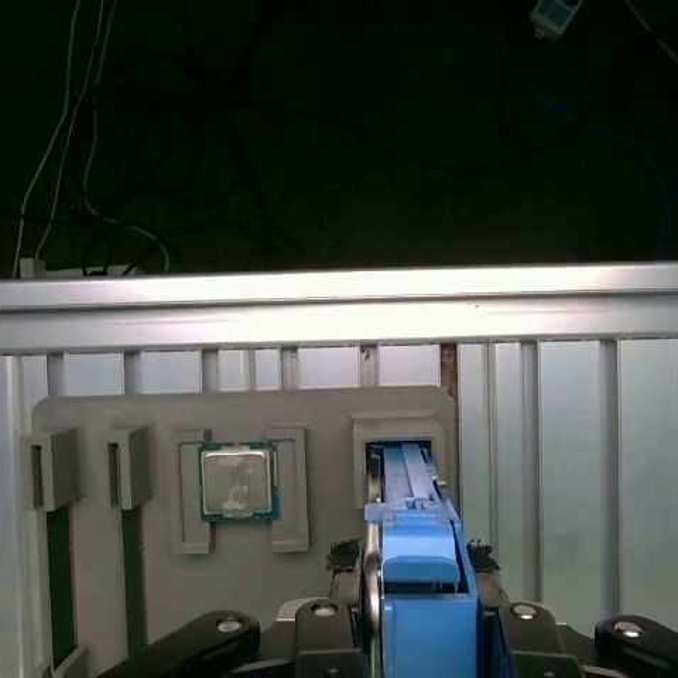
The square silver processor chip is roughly 3.3 centimetres across.
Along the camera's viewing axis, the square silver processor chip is 25.9 centimetres out.
